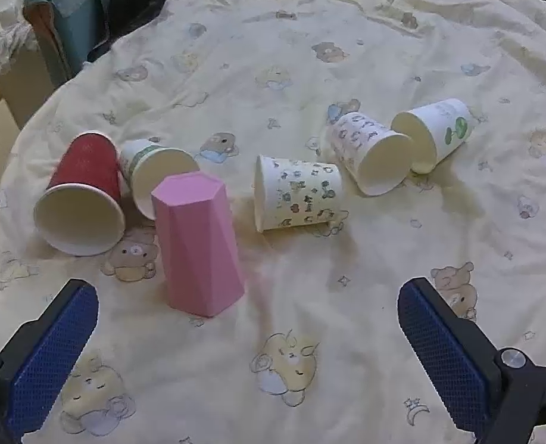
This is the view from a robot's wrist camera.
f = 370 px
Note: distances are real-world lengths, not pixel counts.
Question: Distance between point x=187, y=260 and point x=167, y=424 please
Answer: around 11.7 centimeters

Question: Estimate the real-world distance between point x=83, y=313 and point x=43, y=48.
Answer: around 67.4 centimeters

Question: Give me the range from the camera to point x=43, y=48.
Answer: around 53.7 centimeters

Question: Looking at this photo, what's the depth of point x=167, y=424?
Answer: around 21.3 centimeters

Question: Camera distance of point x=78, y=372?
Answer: around 22.3 centimeters

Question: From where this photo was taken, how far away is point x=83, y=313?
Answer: around 9.9 centimeters

